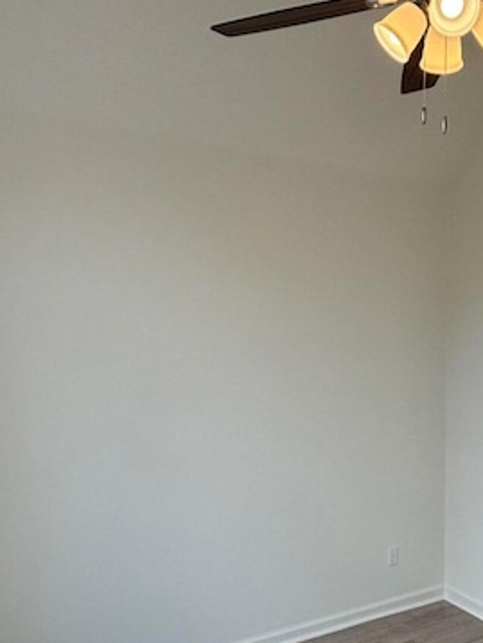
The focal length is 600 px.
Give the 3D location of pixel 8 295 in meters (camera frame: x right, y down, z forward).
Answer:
(-0.94, -0.08, 2.80)

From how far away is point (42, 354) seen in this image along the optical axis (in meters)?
2.83

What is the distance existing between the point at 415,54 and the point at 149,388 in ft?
6.39

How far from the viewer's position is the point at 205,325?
3083 millimetres

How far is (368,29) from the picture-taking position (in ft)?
8.94

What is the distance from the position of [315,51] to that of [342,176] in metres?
0.73

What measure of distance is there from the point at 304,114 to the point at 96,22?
984mm

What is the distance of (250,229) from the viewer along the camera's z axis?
3182 millimetres

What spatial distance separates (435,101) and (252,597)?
2812mm

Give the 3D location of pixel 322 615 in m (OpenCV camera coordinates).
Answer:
(0.48, 1.70, 3.24)

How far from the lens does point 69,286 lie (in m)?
2.88

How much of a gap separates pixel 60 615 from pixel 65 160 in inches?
79.8

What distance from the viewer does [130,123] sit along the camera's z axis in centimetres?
297

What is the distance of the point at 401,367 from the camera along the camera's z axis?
350cm

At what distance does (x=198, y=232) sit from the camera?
3.09 metres

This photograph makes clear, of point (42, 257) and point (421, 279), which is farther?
point (421, 279)

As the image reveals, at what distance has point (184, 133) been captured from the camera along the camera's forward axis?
3054mm

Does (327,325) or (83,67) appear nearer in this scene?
(83,67)

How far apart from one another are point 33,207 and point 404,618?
295 cm

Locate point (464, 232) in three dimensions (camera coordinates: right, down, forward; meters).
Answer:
(1.37, -0.53, 3.50)
